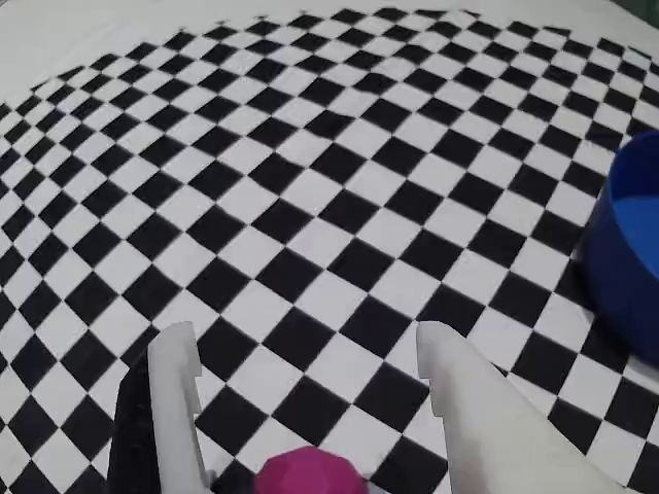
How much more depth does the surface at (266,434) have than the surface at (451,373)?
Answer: about 3.2 inches
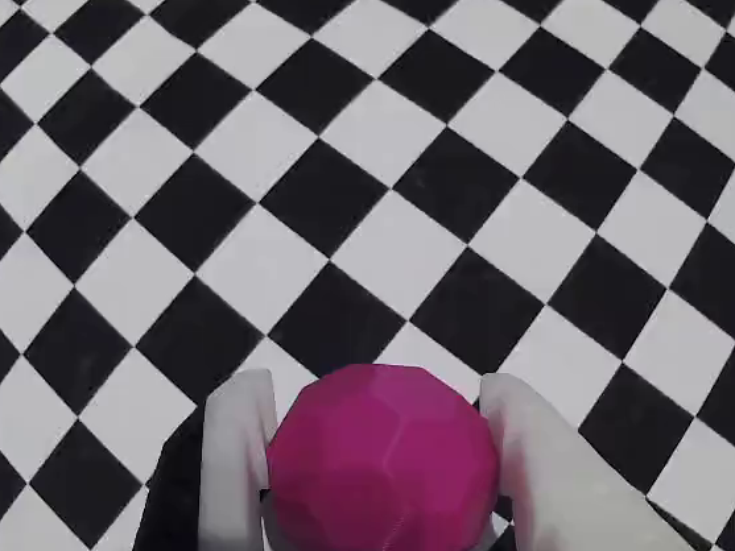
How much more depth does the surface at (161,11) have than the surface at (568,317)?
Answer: about 1.1 inches
